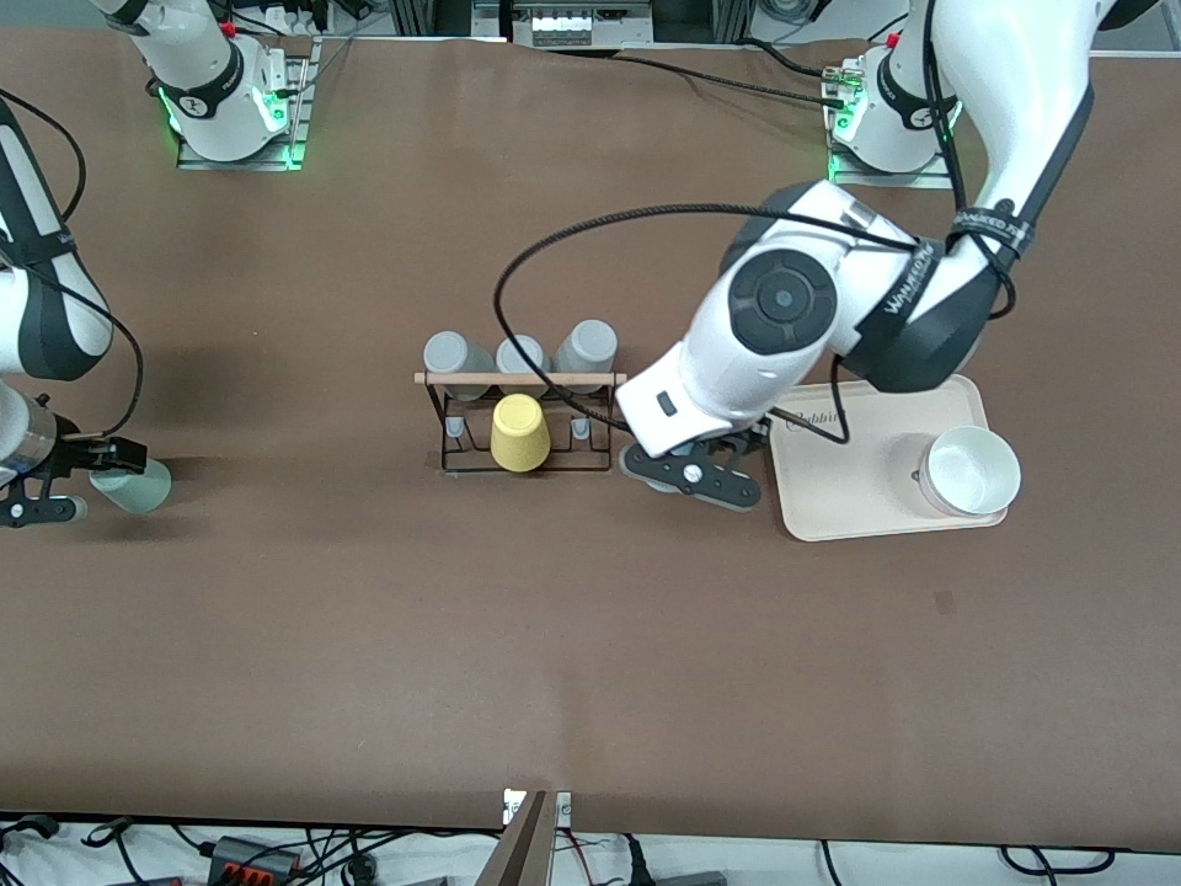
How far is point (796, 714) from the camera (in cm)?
100.1
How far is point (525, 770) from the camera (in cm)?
97.7
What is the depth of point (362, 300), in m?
1.191
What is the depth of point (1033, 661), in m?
1.023
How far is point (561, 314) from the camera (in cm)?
118.8
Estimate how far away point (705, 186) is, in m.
1.256
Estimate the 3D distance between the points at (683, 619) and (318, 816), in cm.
50.8
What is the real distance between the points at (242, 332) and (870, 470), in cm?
91.5
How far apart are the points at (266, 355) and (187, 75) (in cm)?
39.8
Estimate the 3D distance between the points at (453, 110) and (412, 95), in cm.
8.1
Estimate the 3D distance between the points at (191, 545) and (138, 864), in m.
0.383
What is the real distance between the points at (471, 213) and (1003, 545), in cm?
89.3
